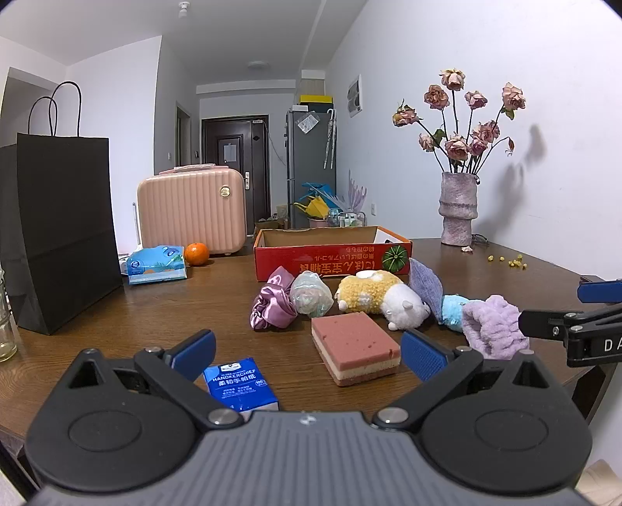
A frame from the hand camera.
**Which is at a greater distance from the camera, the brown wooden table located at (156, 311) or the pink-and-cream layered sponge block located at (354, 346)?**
The brown wooden table is more distant.

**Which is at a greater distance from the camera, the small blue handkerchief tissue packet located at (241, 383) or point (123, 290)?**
Point (123, 290) is more distant.

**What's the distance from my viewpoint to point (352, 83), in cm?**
238.5 cm, roughly.

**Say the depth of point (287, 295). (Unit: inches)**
15.9 in, roughly.

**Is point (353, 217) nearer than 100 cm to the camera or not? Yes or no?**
No.

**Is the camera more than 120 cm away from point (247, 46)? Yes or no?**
Yes.

